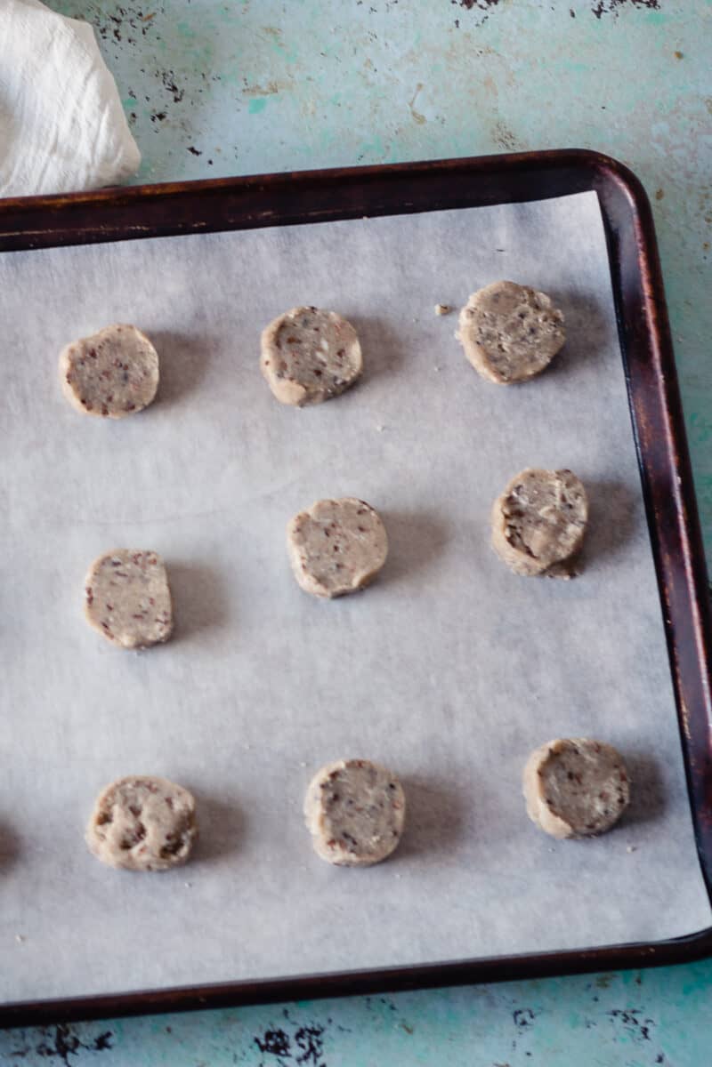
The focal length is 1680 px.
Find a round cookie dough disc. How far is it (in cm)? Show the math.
Position in the image: (142, 823)
Endpoints: (86, 831), (194, 817)
Apparent size = √((194 − 86)² + (831 − 817)²) = 109 px
True size ≈ 4.4 cm
Depth = focal length × true size / apparent size = 1680 × 4.4 / 109 = 67.8 cm
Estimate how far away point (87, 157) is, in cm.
74.2
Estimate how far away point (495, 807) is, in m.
0.70
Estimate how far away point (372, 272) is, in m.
0.73
